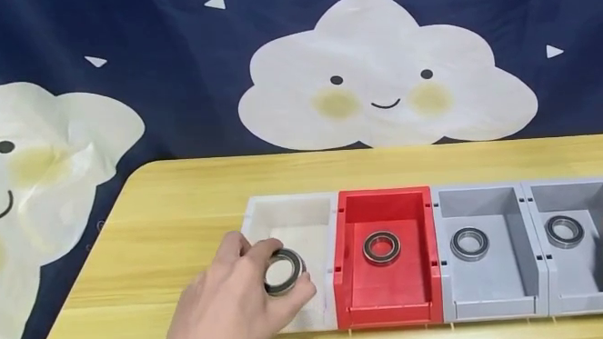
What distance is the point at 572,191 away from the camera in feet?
1.781

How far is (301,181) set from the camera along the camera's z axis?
702 mm

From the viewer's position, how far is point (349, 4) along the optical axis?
0.528 m

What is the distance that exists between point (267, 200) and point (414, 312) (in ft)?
0.820

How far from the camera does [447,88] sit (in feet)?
2.002

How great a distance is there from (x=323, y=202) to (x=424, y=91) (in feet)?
0.779

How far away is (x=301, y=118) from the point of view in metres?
0.694

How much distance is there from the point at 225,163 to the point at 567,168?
56.3cm

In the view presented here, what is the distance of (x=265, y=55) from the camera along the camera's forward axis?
606mm

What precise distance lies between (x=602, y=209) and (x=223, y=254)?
47.7 centimetres

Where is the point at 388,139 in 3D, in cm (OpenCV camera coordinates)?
(14.3, -5.5, 70.4)

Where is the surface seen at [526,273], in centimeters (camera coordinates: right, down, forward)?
(29.1, 15.4, 51.9)

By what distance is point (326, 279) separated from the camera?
0.507m

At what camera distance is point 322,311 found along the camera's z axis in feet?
1.695

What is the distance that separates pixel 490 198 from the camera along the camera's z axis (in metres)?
0.545

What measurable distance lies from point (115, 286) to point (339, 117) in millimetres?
404

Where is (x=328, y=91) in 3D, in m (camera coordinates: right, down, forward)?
(0.040, -0.129, 0.640)

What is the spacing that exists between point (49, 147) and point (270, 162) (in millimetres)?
294
